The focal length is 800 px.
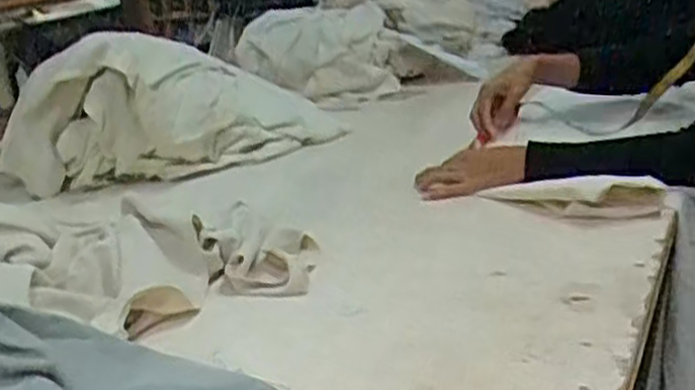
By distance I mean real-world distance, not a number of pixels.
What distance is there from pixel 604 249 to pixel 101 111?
71.7 cm

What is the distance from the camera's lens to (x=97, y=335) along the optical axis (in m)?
0.638

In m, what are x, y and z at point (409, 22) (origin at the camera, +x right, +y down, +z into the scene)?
(0.143, -0.399, 1.857)

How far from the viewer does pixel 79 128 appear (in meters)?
1.165

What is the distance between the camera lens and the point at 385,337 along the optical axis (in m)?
0.672

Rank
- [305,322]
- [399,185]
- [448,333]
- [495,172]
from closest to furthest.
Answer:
[448,333] → [305,322] → [495,172] → [399,185]

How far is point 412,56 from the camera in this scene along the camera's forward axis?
175.4 cm

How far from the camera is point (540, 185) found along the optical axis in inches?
36.08

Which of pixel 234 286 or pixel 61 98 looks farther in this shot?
pixel 61 98

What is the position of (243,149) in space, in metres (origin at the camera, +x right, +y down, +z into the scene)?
(-0.164, -0.073, 1.267)

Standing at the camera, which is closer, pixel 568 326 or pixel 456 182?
pixel 568 326

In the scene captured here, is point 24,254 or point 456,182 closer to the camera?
point 24,254

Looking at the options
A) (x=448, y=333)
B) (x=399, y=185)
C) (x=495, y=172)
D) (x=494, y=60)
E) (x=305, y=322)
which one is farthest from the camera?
(x=494, y=60)

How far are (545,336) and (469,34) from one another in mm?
1439

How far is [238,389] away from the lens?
22.56 inches

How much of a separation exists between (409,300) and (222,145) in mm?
606

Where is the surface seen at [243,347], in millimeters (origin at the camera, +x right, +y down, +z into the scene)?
(-91, 132, 701)

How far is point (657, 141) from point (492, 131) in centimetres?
26.5

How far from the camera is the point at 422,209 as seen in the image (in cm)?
101.6

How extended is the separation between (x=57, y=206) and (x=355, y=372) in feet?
2.281

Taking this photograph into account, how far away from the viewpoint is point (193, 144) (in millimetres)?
1208

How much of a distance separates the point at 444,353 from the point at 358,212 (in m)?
0.472

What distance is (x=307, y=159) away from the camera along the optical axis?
3.976ft
